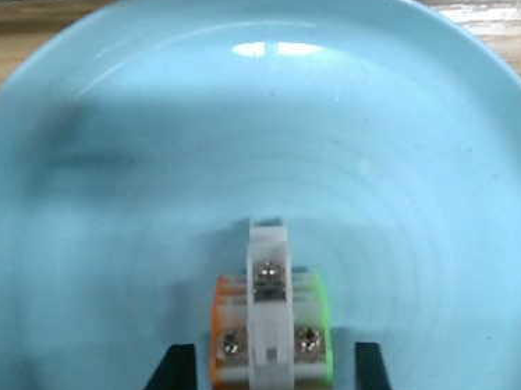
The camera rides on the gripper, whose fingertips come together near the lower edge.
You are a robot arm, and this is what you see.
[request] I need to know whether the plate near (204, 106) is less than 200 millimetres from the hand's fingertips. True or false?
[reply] true
